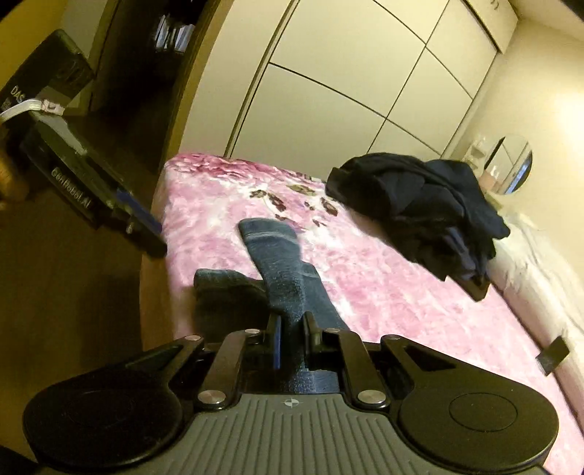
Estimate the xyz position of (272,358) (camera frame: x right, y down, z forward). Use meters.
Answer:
(-0.009, 0.039, 0.094)

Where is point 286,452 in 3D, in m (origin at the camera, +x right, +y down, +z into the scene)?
(-0.002, 0.039, 0.043)

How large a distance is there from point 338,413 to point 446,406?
27 millimetres

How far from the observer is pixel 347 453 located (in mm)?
43

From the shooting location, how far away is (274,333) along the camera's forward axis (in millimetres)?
103

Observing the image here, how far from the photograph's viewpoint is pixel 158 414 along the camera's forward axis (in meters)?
0.048

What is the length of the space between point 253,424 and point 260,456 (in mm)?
10

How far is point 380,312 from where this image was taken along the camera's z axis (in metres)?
0.299

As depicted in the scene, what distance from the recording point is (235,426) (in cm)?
5.1

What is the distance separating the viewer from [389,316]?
0.986 ft

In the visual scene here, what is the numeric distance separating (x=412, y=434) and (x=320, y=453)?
2.1 cm

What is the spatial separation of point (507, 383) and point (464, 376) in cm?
1.4

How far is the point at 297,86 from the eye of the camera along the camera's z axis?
1.032m

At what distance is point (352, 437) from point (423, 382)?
25mm

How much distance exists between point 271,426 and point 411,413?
3.3cm

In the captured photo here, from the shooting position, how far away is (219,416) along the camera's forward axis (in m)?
0.053

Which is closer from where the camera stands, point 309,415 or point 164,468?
point 164,468

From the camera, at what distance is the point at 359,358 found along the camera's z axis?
75 mm

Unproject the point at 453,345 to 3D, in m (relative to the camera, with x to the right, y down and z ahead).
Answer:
(0.220, 0.128, 0.320)
